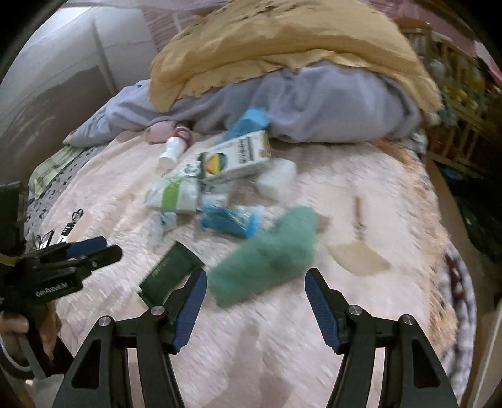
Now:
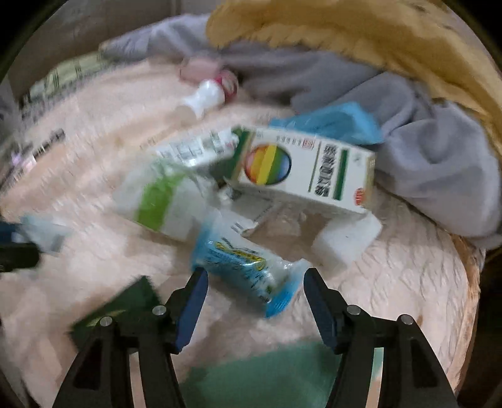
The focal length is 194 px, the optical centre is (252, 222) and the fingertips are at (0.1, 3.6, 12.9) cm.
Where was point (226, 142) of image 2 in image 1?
[196, 165]
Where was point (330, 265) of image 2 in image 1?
[272, 195]
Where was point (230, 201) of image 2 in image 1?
[209, 192]
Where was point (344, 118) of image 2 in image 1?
[246, 121]
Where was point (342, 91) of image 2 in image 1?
[246, 104]
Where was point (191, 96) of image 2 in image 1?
[164, 151]
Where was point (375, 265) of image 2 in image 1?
[305, 185]
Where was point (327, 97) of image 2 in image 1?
[241, 112]
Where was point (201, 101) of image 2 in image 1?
[172, 151]
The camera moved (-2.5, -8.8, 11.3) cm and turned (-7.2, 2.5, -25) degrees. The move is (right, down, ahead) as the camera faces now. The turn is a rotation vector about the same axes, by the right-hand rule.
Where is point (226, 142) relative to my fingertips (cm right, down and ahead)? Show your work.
Match in image 1: (196, 165)
Lens distortion: too large to triangulate
Estimated depth ≈ 16.7 cm
Right of the camera ≈ -2.4 cm
Down from the camera ≈ -7.4 cm
From the fingertips = (right, down, depth) - fingertips = (-2.4, -7.4, 16.7) - (0.1, 3.6, 12.9) = (-2.5, -11.0, 3.8) cm
Between the fingers? no
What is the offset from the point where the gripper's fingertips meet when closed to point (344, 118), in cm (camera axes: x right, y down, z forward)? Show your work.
Match in image 1: (246, 121)
Lens distortion: too large to triangulate
Estimated depth ≈ 13.7 cm
Right of the camera ≈ 8.0 cm
Down from the camera ≈ -9.1 cm
From the fingertips = (right, down, depth) - fingertips = (8.0, -9.1, 13.7) - (0.1, 3.6, 12.9) = (7.9, -12.7, 0.8) cm
Between the fingers? no
